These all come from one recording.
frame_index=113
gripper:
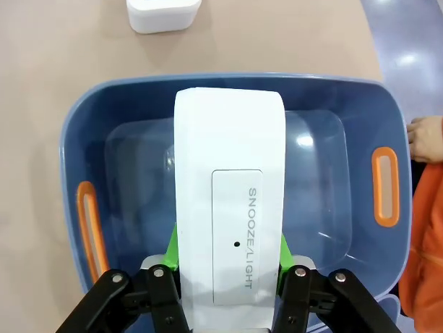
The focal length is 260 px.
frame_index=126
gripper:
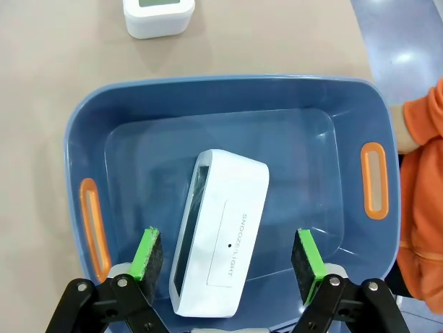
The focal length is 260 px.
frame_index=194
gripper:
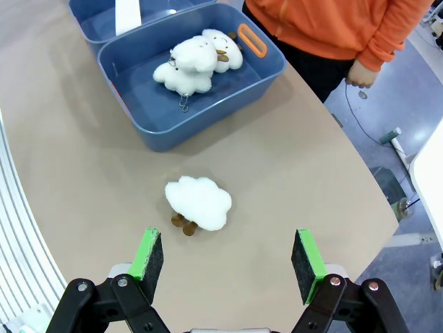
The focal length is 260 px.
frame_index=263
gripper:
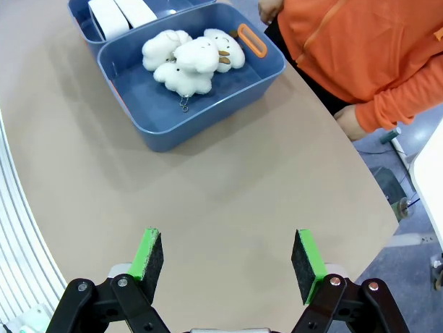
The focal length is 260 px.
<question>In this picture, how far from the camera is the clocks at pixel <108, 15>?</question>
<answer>40.8 cm</answer>
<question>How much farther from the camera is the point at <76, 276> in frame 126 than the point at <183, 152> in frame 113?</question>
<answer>13.5 cm</answer>
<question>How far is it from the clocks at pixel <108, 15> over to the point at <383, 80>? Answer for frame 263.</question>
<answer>57.0 cm</answer>
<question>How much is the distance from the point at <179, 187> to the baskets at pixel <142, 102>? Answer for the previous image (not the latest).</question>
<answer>17.7 cm</answer>
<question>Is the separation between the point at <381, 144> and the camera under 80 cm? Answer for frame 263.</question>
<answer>No</answer>
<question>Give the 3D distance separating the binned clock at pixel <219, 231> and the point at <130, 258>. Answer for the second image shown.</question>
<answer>11.4 cm</answer>
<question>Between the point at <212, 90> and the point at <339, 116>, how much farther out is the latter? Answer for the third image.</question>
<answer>117.4 cm</answer>
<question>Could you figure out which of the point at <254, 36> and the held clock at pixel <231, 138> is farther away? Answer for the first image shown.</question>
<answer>The point at <254, 36></answer>
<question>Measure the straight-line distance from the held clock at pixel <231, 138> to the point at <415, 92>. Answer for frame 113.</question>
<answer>211.0 cm</answer>
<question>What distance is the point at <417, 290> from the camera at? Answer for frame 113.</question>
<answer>31.9 cm</answer>
